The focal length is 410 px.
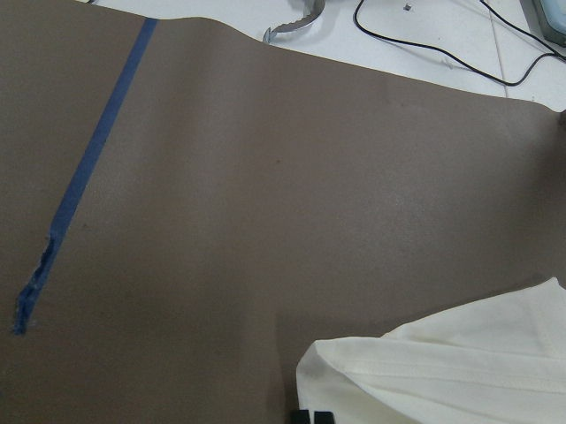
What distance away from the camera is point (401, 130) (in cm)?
32.5

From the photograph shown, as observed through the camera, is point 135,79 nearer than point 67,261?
No

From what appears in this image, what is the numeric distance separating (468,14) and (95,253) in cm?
62.0

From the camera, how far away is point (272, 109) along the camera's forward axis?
31.1 cm

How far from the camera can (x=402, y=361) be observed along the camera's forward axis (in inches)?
9.21

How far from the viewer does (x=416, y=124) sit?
1.083 feet

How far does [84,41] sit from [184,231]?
6.98 inches

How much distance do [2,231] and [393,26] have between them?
523 mm

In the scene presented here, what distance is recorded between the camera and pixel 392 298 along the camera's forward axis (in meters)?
0.257

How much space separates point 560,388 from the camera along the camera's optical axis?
9.73 inches

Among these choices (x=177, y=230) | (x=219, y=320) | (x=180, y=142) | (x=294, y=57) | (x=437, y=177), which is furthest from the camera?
(x=294, y=57)

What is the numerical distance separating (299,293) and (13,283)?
0.517 ft

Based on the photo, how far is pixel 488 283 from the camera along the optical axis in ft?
0.897

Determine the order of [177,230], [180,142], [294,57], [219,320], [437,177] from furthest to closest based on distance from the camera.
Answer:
1. [294,57]
2. [437,177]
3. [180,142]
4. [177,230]
5. [219,320]

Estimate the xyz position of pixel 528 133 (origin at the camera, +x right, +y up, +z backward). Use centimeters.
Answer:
(20.7, 6.8, -34.7)

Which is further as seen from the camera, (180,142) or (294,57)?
(294,57)

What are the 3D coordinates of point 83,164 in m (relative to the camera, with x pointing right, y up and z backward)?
(-0.127, 0.032, -0.262)

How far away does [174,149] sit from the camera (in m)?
0.279

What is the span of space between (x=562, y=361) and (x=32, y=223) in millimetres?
332

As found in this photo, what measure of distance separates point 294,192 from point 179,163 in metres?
0.079

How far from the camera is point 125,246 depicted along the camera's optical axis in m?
0.242

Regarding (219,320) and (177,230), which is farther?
(177,230)

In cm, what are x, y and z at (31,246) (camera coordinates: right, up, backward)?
(-14.2, -1.8, -23.2)
